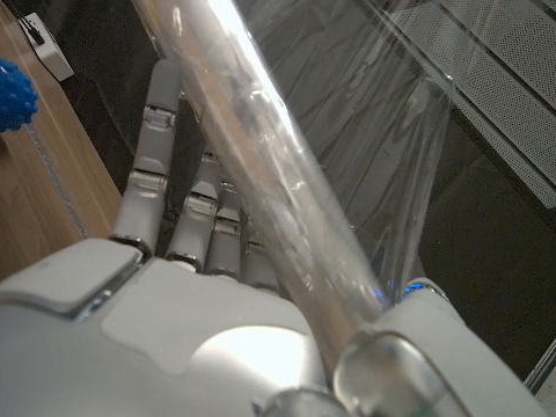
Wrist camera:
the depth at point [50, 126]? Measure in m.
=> about 0.399 meters
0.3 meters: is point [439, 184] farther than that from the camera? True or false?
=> true
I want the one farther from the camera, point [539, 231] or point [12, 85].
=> point [539, 231]
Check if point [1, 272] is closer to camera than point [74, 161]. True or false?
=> true
